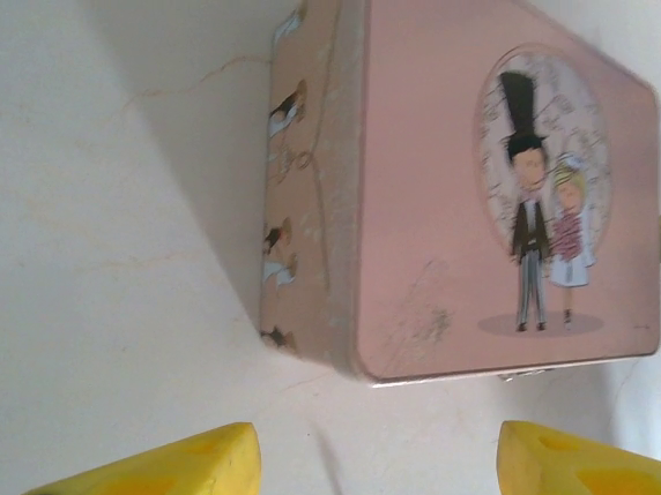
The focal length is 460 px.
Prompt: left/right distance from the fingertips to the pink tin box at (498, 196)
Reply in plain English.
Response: The side offset from the fingertips to the pink tin box at (498, 196) works out to 5.6 cm right.

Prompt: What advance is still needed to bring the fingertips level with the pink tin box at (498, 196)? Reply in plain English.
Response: Projected onto the approach axis, the distance from the fingertips to the pink tin box at (498, 196) comes to 13.4 cm.

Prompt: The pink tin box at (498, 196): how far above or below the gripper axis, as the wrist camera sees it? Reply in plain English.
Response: Aligning the fingers with the pink tin box at (498, 196), as seen in the wrist camera, takes a vertical move of 1.5 cm up.

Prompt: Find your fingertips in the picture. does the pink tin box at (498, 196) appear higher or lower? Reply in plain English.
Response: In the picture, the pink tin box at (498, 196) appears higher than the fingertips.

